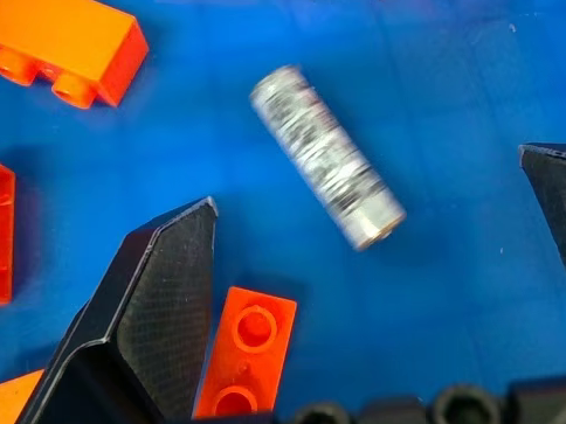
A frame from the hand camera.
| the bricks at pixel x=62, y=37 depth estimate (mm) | 112 |
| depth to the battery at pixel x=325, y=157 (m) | 0.11 |
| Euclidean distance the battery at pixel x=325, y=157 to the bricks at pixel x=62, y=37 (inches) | 3 |
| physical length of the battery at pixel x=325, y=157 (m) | 0.05 |
